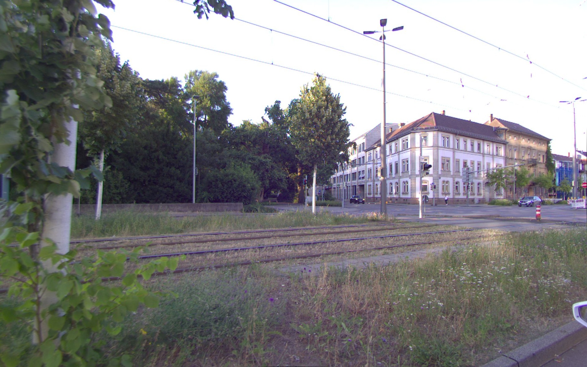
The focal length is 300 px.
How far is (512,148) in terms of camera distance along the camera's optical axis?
65635mm

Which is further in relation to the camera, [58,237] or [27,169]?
[58,237]

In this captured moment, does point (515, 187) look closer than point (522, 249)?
No

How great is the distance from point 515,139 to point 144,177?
74.3 m

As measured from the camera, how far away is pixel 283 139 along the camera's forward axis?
45.9 metres

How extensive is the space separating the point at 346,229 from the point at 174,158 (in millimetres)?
18073

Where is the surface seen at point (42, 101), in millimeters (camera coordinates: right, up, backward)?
(-1545, 493, -1834)

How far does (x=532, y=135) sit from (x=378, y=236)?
265 ft

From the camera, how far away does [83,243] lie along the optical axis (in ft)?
24.7

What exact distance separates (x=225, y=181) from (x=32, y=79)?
976 inches

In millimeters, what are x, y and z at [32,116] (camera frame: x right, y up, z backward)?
(-1409, 354, -1610)

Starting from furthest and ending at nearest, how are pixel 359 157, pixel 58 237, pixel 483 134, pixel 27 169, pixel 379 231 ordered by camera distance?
pixel 359 157, pixel 483 134, pixel 379 231, pixel 58 237, pixel 27 169

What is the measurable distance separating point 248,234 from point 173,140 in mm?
18140

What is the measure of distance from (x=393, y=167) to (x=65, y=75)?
199 feet

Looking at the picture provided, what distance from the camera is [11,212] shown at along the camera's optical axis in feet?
6.12

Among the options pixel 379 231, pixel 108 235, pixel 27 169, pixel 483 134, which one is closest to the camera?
pixel 27 169

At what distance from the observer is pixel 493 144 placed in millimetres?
61117

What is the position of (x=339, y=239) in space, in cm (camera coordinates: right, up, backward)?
(125, -147, -862)

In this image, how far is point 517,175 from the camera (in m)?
58.1

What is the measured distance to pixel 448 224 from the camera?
503 inches

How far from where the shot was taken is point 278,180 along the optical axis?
41.4 meters

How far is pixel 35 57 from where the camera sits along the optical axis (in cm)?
196

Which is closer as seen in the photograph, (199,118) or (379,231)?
(379,231)
